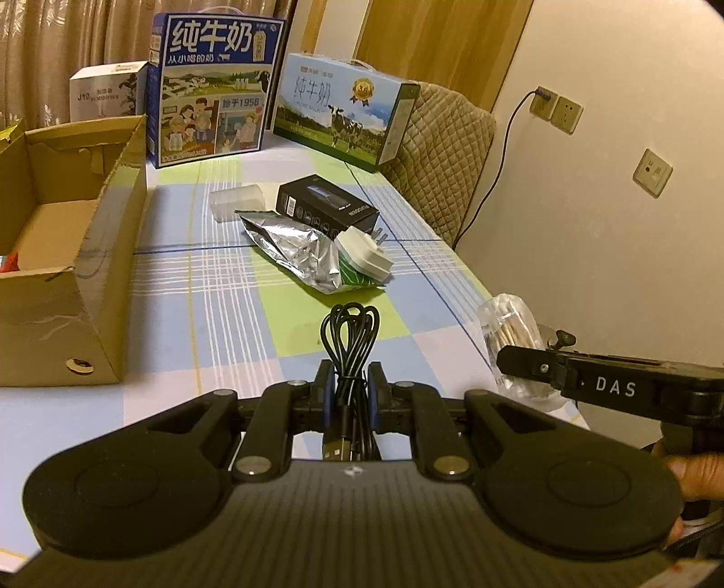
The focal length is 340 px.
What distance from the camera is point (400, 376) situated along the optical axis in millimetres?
320

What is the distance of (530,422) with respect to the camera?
75mm

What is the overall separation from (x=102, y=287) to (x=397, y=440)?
27.5 cm

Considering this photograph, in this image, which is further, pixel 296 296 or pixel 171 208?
pixel 171 208

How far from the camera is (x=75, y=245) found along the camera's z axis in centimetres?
32.3

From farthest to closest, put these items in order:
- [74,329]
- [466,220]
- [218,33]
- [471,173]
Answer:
[466,220] → [471,173] → [218,33] → [74,329]

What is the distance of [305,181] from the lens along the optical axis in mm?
484

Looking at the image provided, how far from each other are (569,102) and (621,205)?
1.033ft

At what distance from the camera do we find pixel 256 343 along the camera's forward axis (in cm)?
31.0

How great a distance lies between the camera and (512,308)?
0.690 feet

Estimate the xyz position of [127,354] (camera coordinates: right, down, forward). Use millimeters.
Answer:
(-207, 63, 255)

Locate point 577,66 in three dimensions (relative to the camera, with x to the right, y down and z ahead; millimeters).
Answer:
(610, -598, 619)

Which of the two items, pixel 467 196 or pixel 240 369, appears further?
pixel 467 196

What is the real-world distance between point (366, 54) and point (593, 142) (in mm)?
618

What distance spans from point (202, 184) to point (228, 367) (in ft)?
1.144

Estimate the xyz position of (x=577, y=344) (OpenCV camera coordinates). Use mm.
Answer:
(612, 161, 765)

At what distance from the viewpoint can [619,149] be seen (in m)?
0.584

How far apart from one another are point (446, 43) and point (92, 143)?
2.824ft

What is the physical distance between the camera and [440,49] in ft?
2.394

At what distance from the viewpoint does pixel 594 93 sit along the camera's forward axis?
60.3 cm

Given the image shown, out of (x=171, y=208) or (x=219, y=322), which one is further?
(x=171, y=208)

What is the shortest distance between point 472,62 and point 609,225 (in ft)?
1.948

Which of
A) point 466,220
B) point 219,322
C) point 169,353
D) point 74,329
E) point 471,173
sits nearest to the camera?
point 74,329
